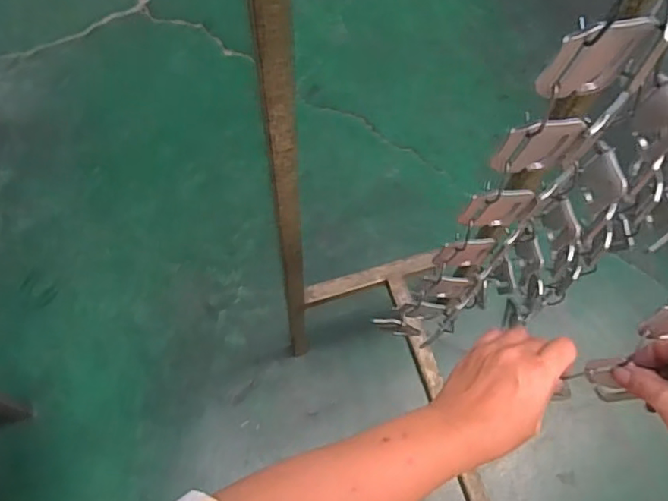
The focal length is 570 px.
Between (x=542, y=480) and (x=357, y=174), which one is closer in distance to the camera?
(x=542, y=480)

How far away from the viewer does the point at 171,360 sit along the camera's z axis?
1.278 metres

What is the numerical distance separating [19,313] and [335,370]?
73.8 cm

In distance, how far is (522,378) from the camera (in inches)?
15.64

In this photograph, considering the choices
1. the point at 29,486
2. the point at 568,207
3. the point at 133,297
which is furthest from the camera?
the point at 133,297

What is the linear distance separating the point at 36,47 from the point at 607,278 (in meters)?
1.706

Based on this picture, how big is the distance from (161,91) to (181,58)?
14.4 centimetres

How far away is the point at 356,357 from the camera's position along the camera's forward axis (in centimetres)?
130.9

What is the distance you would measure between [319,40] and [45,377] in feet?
3.690

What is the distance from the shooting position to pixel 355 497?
0.335 metres

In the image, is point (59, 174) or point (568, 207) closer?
point (568, 207)

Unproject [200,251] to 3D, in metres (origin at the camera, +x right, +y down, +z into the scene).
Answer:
(-0.324, 0.003, 1.376)

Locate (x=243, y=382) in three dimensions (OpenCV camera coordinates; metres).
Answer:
(-0.201, 0.292, 1.254)

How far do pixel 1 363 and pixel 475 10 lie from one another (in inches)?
73.50

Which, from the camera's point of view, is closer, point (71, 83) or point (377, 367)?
point (377, 367)

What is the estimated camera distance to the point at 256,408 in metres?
1.233

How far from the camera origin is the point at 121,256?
1.367m

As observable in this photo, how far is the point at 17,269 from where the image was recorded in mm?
1352

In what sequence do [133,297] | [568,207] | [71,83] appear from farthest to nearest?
[71,83] → [133,297] → [568,207]

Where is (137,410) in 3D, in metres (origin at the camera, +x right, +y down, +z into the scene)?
(-0.430, 0.349, 1.236)

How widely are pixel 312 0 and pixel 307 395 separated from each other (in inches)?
45.44

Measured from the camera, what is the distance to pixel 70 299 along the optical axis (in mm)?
1324

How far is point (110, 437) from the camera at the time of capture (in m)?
1.215
